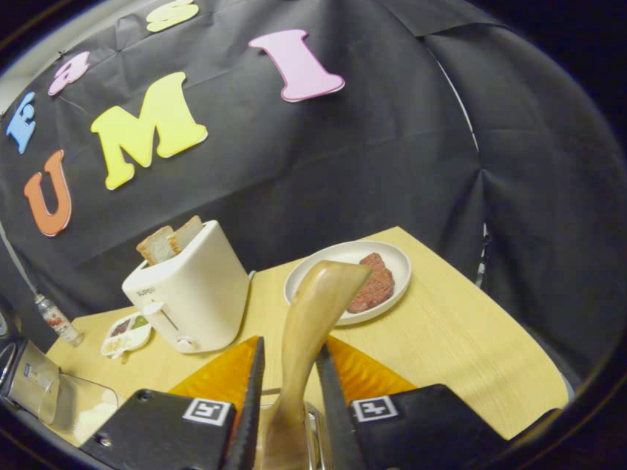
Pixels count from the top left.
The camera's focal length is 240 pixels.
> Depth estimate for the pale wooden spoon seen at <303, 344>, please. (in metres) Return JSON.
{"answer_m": 0.099}
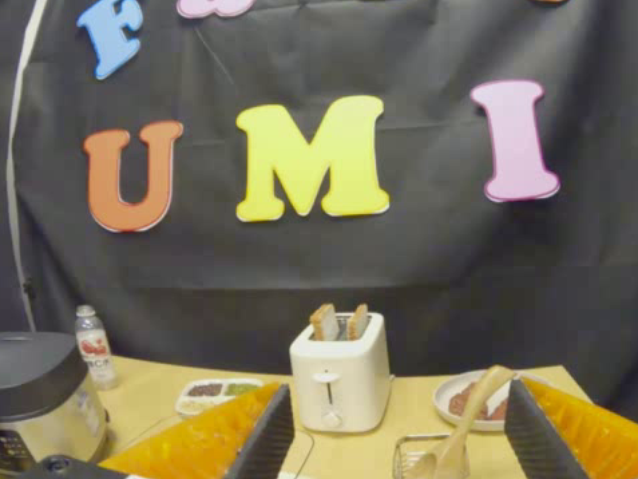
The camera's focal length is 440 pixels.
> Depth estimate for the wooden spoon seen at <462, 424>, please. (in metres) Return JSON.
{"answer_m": 0.393}
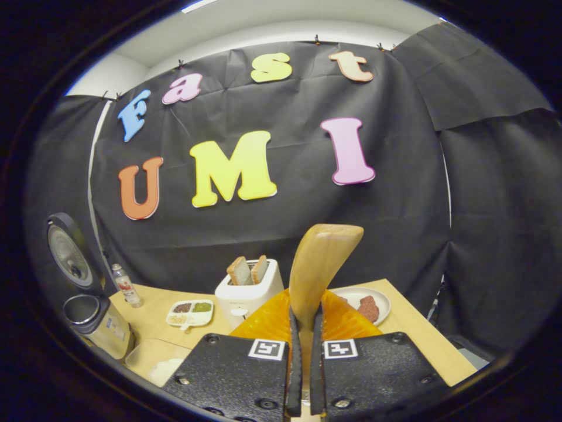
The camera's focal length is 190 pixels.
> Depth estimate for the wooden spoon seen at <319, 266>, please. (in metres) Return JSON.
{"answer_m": 0.095}
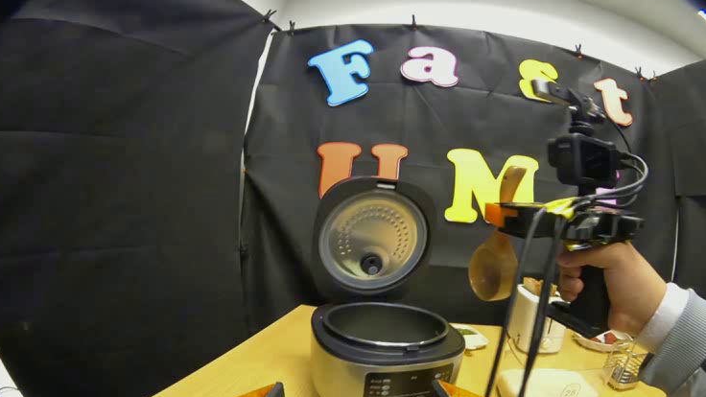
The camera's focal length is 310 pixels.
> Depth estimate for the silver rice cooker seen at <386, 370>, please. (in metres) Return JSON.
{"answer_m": 0.298}
